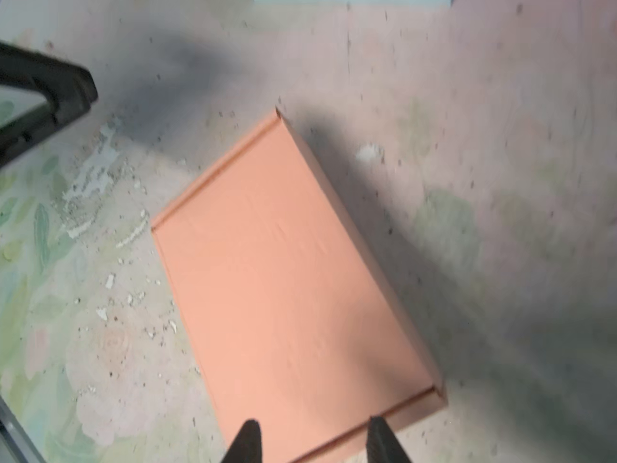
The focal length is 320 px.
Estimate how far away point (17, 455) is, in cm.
27.7
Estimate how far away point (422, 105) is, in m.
0.189
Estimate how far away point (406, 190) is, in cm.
18.5
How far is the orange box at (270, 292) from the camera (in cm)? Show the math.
True size ≈ 15.2 cm
Edge pixels: (204, 172), (357, 451)
Size in pixels = √((357 − 204)² + (451 − 172)²) = 318 px
Depth = focal length × true size / size in pixels = 320 × 15.2 / 318 = 15.3 cm
